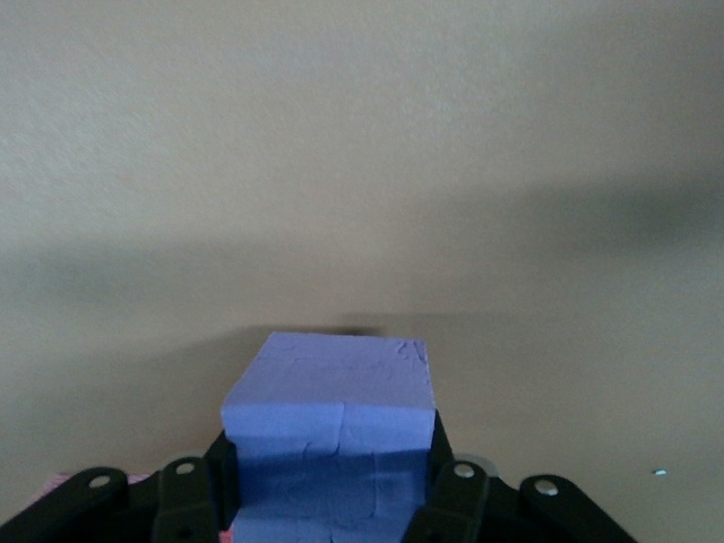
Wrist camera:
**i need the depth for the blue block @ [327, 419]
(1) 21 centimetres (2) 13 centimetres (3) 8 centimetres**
2

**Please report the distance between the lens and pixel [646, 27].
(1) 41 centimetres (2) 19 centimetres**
2

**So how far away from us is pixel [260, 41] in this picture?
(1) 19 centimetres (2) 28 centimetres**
1

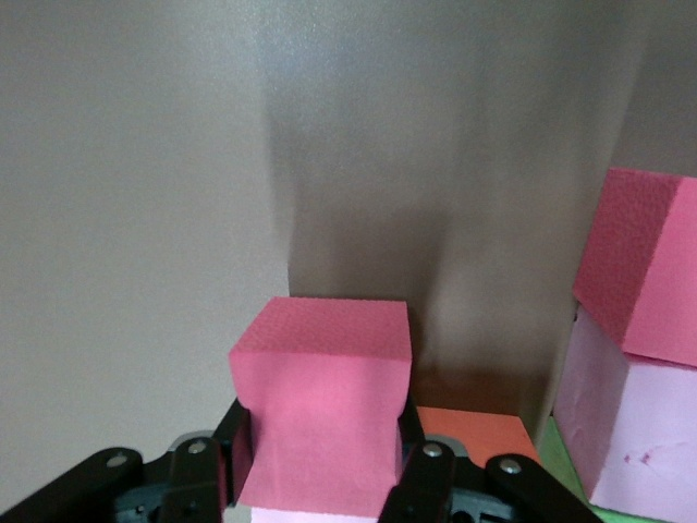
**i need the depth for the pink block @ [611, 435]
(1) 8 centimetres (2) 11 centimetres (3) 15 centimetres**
3

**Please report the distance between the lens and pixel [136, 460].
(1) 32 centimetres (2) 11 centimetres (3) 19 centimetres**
2

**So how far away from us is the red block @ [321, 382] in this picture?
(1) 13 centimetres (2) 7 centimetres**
1

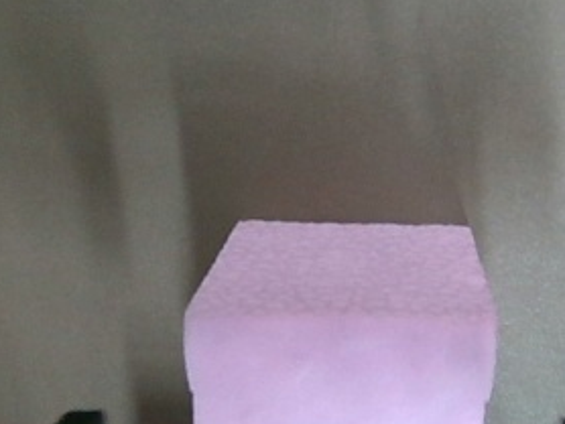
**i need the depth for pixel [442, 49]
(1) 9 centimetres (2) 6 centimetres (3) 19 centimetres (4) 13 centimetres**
3

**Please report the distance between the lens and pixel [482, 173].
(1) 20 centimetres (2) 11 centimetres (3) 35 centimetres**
1

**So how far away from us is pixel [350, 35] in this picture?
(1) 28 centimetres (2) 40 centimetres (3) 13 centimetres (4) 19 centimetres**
4

